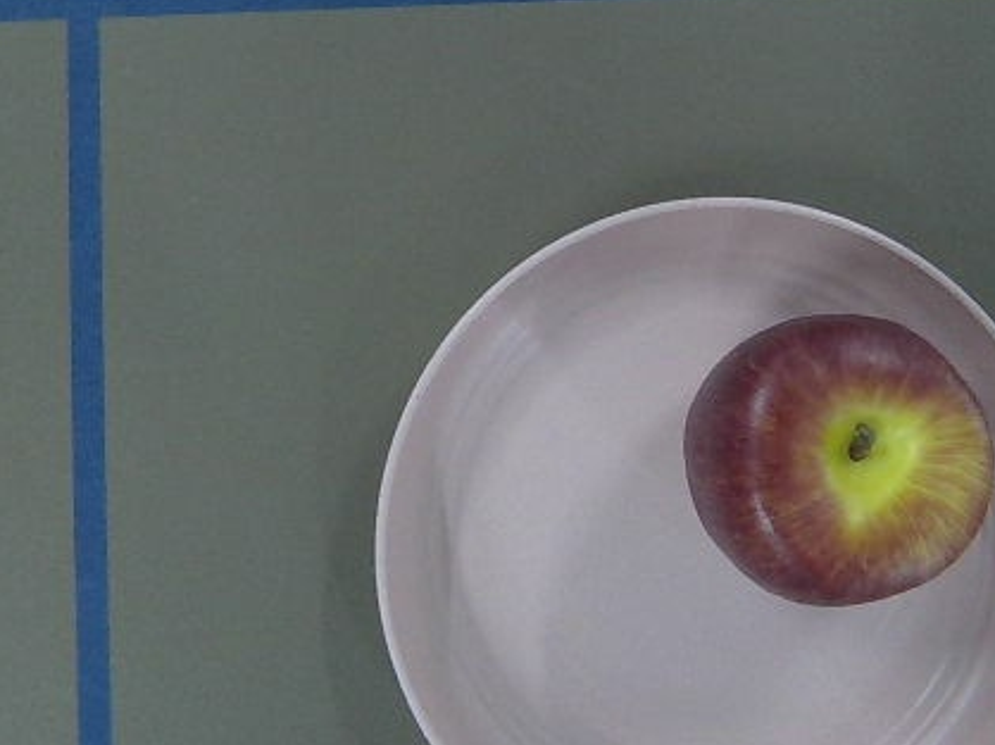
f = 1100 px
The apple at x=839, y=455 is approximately 0.076 m in width.
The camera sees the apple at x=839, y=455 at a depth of 0.273 m.
